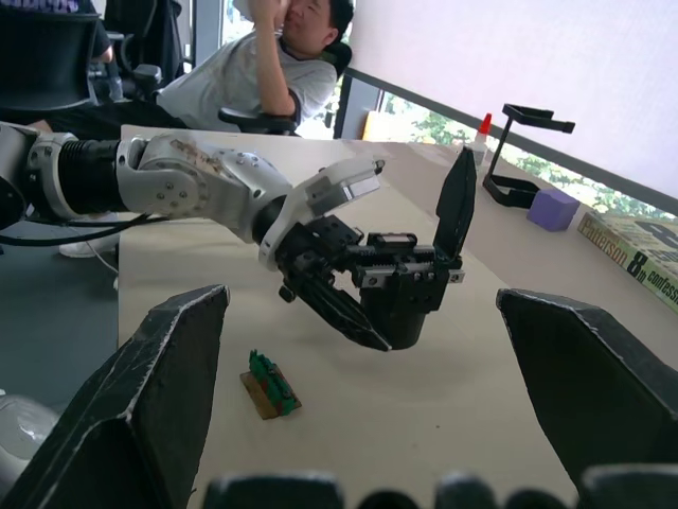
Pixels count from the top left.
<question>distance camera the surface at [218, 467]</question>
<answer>22.2 cm</answer>
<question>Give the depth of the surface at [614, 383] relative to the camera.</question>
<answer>6.6 cm</answer>
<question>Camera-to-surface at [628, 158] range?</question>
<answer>85.6 cm</answer>
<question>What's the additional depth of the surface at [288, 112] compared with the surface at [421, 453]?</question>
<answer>111.2 cm</answer>
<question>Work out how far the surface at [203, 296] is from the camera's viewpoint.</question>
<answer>8.8 cm</answer>
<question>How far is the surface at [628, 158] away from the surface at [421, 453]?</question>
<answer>87.3 cm</answer>
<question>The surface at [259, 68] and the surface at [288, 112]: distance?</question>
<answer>16.2 cm</answer>
